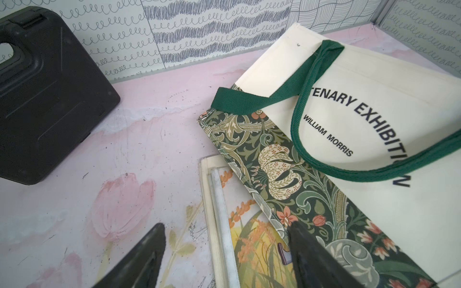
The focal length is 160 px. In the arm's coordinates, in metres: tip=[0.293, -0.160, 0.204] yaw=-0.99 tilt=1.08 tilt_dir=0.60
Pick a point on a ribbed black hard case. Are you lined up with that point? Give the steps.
Ribbed black hard case: at (45, 99)
Spot straight below the gripper: (231, 249)
Error right in the image ~ -0.311 m
Error up in the image ~ 0.197 m
Image right, in the arm's axes = (cos(yaw), sin(yaw)) = (cos(-0.99), sin(-0.99)) = (0.549, -0.836)
Image up, in the arm's axes = (-sin(yaw), cos(yaw)) = (0.836, 0.549)
Move = error right * image right + error up * image up = -0.311 * (0.549, -0.836) + 0.197 * (0.836, 0.549) = (-0.006, 0.368) m
Target = tip + move = (0.293, -0.160) + (-0.006, 0.368) = (0.287, 0.208) m
Length of the move = sqrt((-0.006)**2 + 0.368**2) = 0.368 m
Lined up (within 0.02 m)? 0.368 >= 0.02, so no
